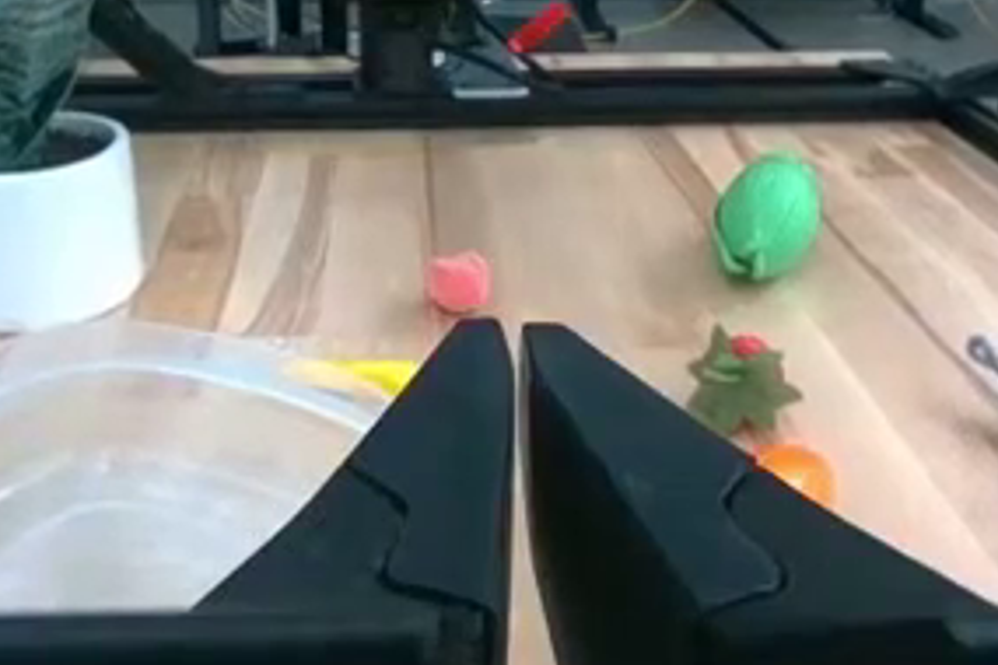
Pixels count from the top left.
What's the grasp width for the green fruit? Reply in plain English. Close to 0.048m.
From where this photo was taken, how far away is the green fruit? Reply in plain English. It's 0.537m away.
